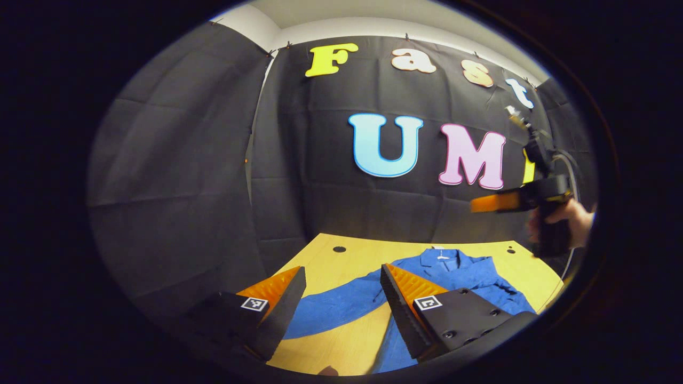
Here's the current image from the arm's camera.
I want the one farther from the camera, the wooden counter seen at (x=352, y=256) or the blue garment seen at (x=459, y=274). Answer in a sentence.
Of the pair the wooden counter seen at (x=352, y=256) and the blue garment seen at (x=459, y=274), the one farther out is the wooden counter.
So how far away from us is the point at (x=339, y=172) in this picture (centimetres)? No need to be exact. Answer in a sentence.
The estimated depth of the point at (x=339, y=172) from the camera is 77 cm.
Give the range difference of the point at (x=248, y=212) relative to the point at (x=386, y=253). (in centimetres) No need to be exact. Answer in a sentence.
The point at (x=248, y=212) is more remote from the camera than the point at (x=386, y=253) by 14 cm.
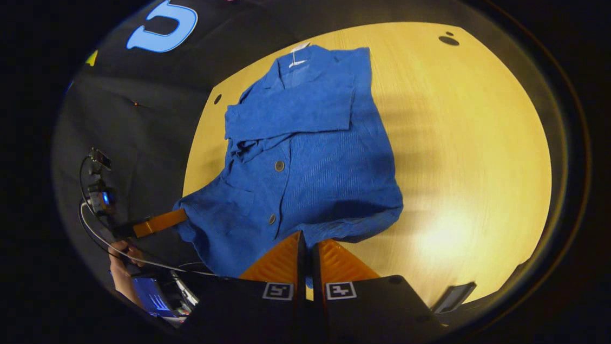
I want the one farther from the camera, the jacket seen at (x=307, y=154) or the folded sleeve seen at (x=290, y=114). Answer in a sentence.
Of the pair the jacket seen at (x=307, y=154) and the folded sleeve seen at (x=290, y=114), the one farther out is the folded sleeve.
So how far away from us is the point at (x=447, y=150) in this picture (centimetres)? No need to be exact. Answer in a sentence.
The estimated depth of the point at (x=447, y=150) from the camera is 18 cm.
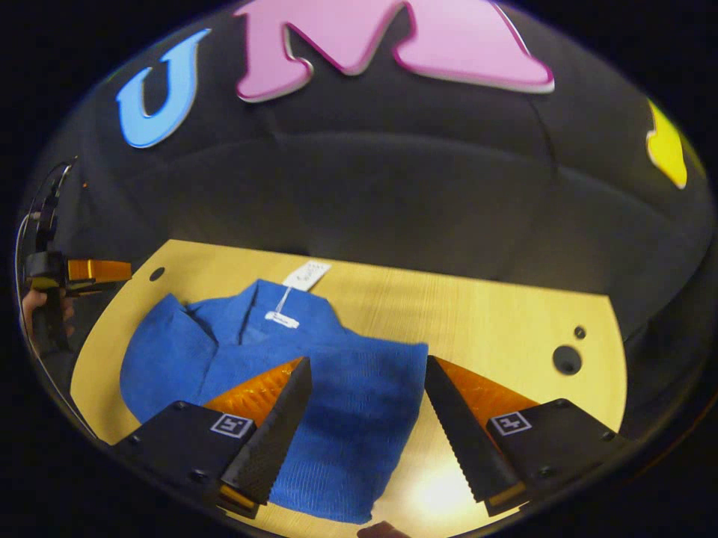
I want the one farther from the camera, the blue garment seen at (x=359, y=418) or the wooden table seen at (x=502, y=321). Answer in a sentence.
Of the pair the blue garment seen at (x=359, y=418) and the wooden table seen at (x=502, y=321), the one farther out is the wooden table.
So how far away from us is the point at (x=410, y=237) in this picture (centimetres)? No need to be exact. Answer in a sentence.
The estimated depth of the point at (x=410, y=237) from the camera is 37 cm.
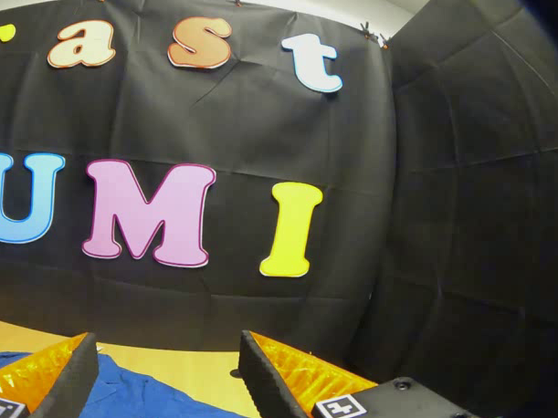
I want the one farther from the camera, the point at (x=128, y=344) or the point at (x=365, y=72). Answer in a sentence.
Of the pair the point at (x=128, y=344) and the point at (x=365, y=72), the one farther out is the point at (x=365, y=72).
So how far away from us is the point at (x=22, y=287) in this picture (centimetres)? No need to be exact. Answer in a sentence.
The estimated depth of the point at (x=22, y=287) from the camera is 59 cm.
